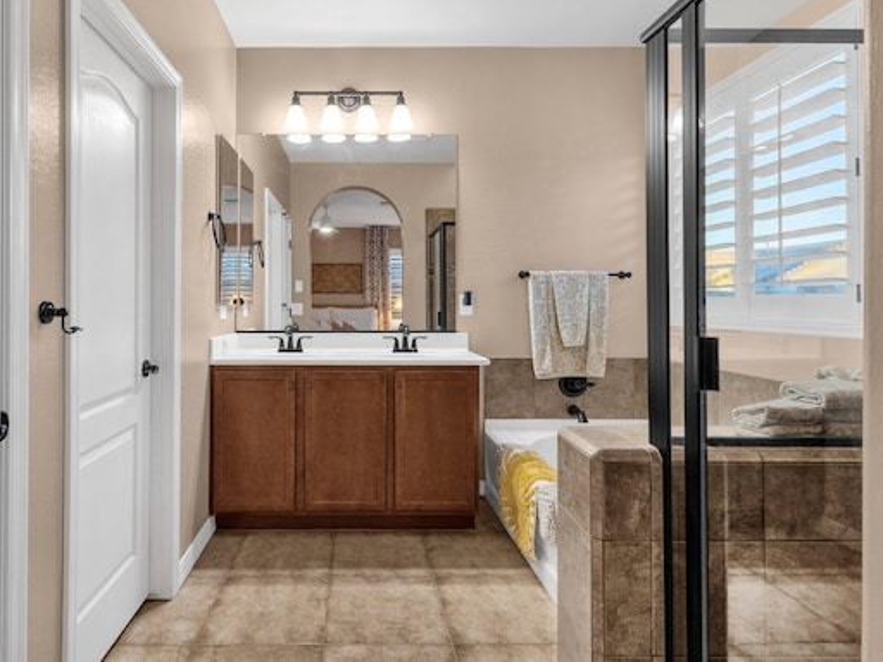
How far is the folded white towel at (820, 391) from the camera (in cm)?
107.9
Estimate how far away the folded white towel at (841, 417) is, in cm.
105.2
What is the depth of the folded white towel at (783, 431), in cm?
119.5
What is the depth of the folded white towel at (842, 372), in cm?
104.2
